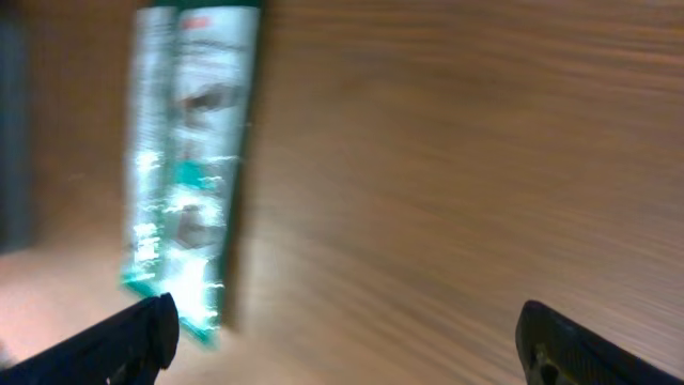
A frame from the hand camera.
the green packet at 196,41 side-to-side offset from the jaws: 106 millimeters left.
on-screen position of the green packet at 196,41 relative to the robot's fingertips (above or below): Above.
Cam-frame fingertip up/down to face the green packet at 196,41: Up.
